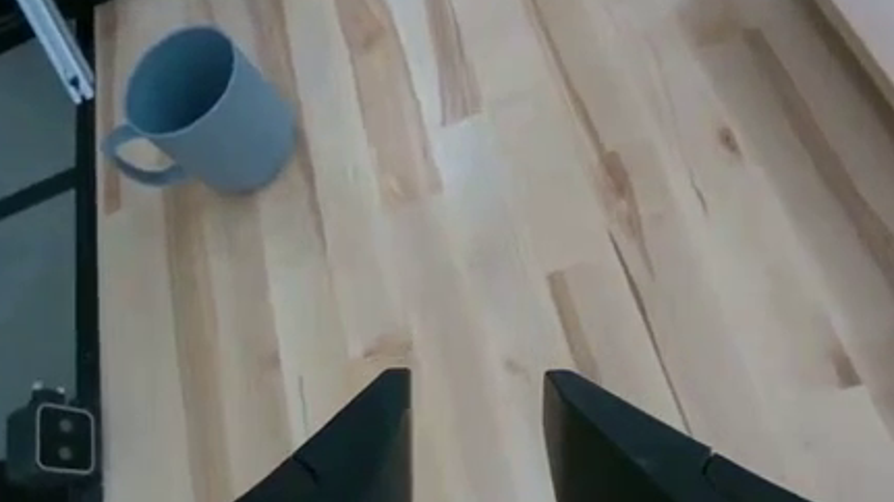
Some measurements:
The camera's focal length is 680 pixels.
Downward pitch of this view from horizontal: 61°
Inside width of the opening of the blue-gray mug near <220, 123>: 7.8 cm
